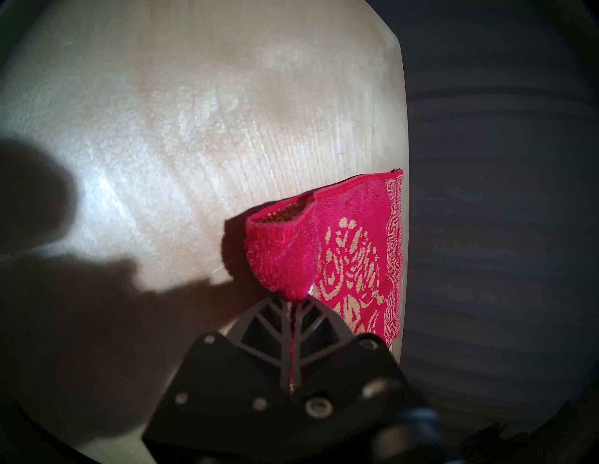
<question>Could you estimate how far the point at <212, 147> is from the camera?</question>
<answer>0.104 m.</answer>
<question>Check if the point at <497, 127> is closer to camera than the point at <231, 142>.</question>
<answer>No.</answer>
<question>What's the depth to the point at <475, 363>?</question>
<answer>0.966 m.</answer>
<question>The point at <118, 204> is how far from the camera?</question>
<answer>0.076 m.</answer>
